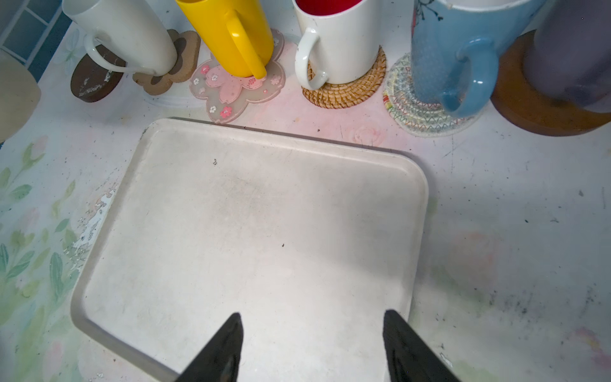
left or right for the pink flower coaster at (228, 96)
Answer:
left
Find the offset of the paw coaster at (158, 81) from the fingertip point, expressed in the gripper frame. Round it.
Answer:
left 25 cm; up 9 cm; forward 33 cm
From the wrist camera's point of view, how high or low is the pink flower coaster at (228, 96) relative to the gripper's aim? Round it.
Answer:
up 7 cm
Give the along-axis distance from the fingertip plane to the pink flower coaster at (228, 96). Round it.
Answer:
around 28 cm
